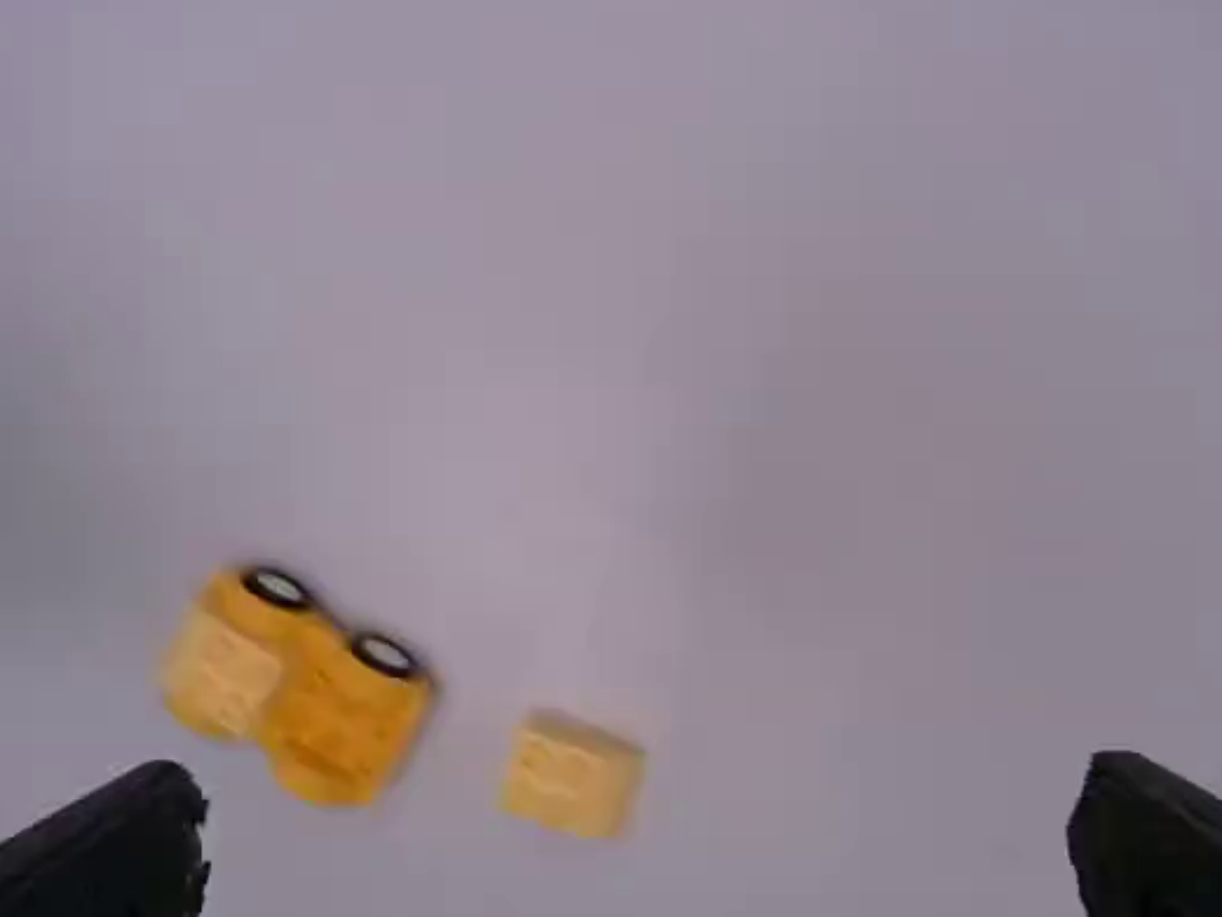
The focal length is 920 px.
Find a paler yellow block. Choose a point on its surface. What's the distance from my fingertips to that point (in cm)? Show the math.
Where the fingertips would meet: at (642, 810), depth ≈ 9.5 cm
Paler yellow block: at (573, 777), depth ≈ 33.6 cm
Forward = object depth − fingertip depth = 33.6 − 9.5 = 24.1 cm
Right of the fingertips ≈ -2.4 cm
Down from the fingertips ≈ 7.7 cm
Total distance = √(forward² + right² + down²) = √(24.1² + (-2.4)² + 7.7²) = 25.4 cm
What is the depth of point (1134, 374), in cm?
33.5
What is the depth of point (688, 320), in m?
0.35
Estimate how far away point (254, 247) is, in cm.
36.1
